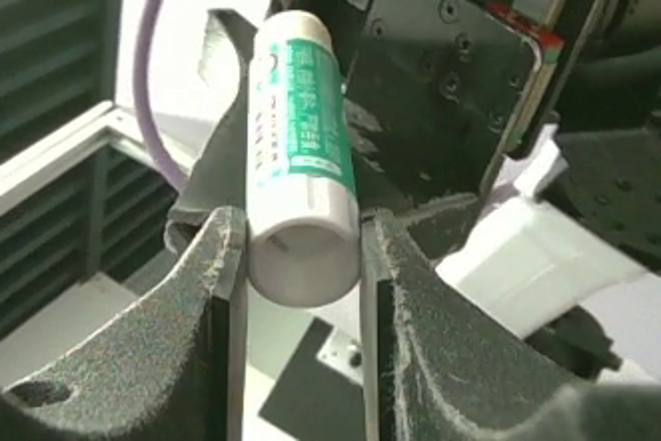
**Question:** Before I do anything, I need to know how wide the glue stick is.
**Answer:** approx. 18 mm

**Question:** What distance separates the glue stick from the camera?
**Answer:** approx. 138 mm

